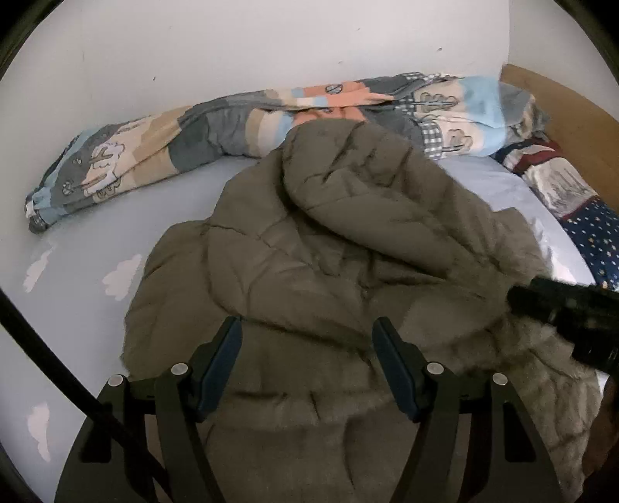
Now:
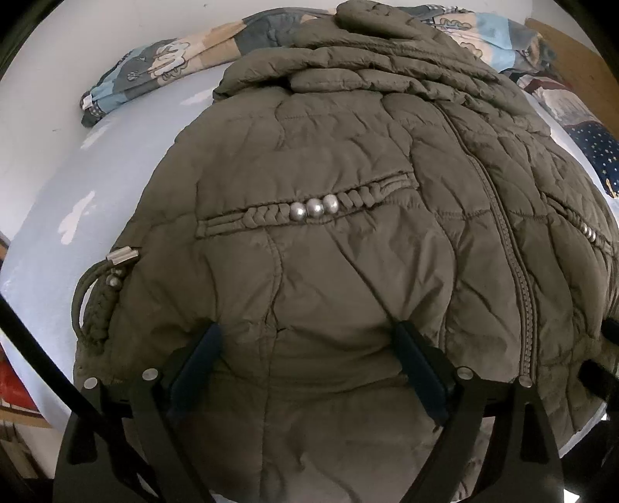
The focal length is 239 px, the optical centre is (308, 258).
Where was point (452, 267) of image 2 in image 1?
out of view
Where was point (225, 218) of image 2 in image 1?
out of view
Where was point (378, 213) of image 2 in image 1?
out of view
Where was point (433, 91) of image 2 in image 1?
hidden
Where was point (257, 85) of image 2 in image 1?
hidden
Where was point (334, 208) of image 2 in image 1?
out of view
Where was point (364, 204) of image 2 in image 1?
out of view
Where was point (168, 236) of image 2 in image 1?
out of view
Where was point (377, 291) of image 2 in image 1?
out of view
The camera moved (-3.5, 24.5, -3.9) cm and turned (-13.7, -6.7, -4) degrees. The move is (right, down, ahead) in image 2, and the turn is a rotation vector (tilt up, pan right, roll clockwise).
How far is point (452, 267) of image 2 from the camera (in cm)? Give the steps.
In image 1: out of view, so can't triangulate
Depth by eye ~ 10.4 cm
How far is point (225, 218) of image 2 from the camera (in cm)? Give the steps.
In image 1: out of view, so can't triangulate
Depth by eye ~ 13.0 cm
